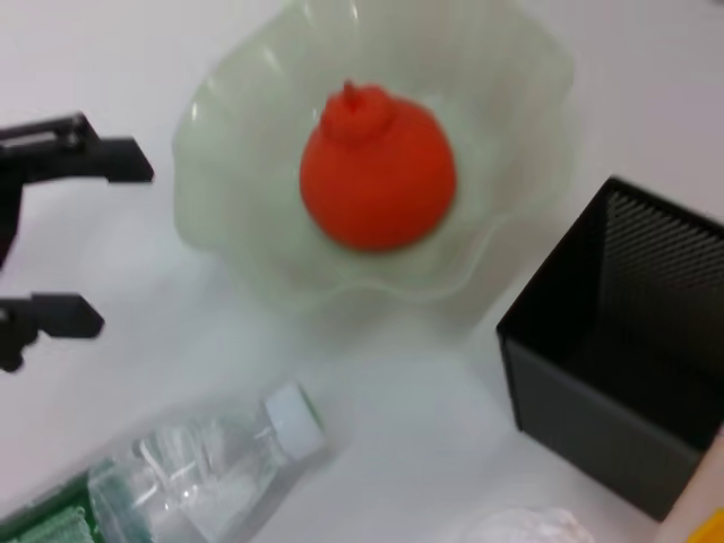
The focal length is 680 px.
Operator: Is the distance from the camera to point x=165, y=157 smaller than the distance from the camera to point x=342, y=146?
Robot: no
Operator: What is the true 3D distance from point x=523, y=282 to point x=566, y=485? (in centimetres)
Robot: 10.3 cm
Operator: Given point x=291, y=22 and point x=686, y=319, return the one farther from the camera.
Robot: point x=291, y=22
Operator: how far apart point x=686, y=319 and point x=26, y=500
(in centimetres)
Robot: 33.4 cm
Operator: Okay, point x=523, y=282 versus point x=566, y=485: which one's closer to the camera?
Robot: point x=566, y=485
Operator: 20 cm: is point x=26, y=500 farther than that from the camera?
Robot: yes
Operator: Estimate, in the real 3D scene, the distance from point x=291, y=22 to point x=342, y=146. (in centimetres)
Robot: 11.6 cm
